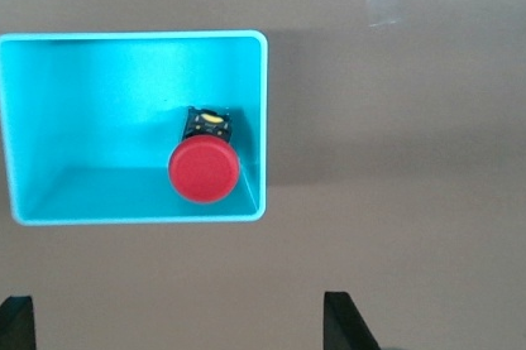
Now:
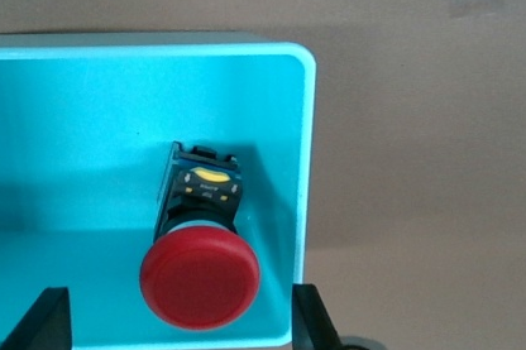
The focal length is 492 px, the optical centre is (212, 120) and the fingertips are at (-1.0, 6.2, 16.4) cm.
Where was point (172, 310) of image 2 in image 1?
[184, 186]
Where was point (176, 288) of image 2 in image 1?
[188, 172]
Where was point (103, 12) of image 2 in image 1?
[145, 21]
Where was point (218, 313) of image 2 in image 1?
[212, 191]
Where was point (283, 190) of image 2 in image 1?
[254, 124]
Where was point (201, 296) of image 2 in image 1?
[202, 177]
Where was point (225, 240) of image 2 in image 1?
[217, 144]
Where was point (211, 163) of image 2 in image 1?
[212, 114]
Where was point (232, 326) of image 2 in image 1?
[222, 204]
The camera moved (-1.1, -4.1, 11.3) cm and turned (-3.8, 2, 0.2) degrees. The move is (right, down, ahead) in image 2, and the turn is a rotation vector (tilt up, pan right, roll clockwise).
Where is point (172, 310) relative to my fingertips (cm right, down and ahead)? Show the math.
Match in image 1: (184, 186)
Lens distortion: small
Corrected for the turn = (184, 186) rotated by (3.8, -2, -0.2) degrees = (167, 153)
Disparity in y = 153 - 310 = -157 px
Pixels from centre = 153 - 120 = 33 px
Depth = (focal length * move down - pixels from centre * move ahead) / disparity = (492 * (-4.1) - 33 * 11.3) / (-157) = (-2017.2 - 372.9) / (-157) = -2390.1 / (-157) = 15.2 cm
Right of the camera = (x - centre x) * depth / focal length = (172 - 212) * 15.2 / 492 = -1.2 cm
Down from the camera = (y - centre y) * depth / focal length = (310 - 120) * 15.2 / 492 = 5.9 cm
From the fingertips = (right, down, depth) - fingertips = (-1.2, 5.9, 15.2) - (-1.0, 6.2, 16.4) = (-0.2, -0.3, -1.2) cm
Would closing now pinch that exact spot? yes
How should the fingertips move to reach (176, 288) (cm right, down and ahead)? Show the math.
Match in image 1: (188, 172)
Lens distortion: small
Corrected for the turn = (188, 172) rotated by (3.8, -2, -0.2) degrees = (171, 139)
Disparity in y = 139 - 288 = -149 px
Pixels from centre = 139 - 120 = 19 px
Depth = (focal length * move down - pixels from centre * move ahead) / disparity = (492 * (-4.1) - 19 * 11.3) / (-149) = (-2017.2 - 214.7) / (-149) = -2231.9 / (-149) = 15.0 cm
Right of the camera = (x - centre x) * depth / focal length = (176 - 212) * 15.0 / 492 = -1.1 cm
Down from the camera = (y - centre y) * depth / focal length = (288 - 120) * 15.0 / 492 = 5.1 cm
From the fingertips = (right, down, depth) - fingertips = (-1.1, 5.1, 15.0) - (-1.0, 6.2, 16.4) = (-0.1, -1.1, -1.4) cm
Would closing now pinch that exact spot? maybe
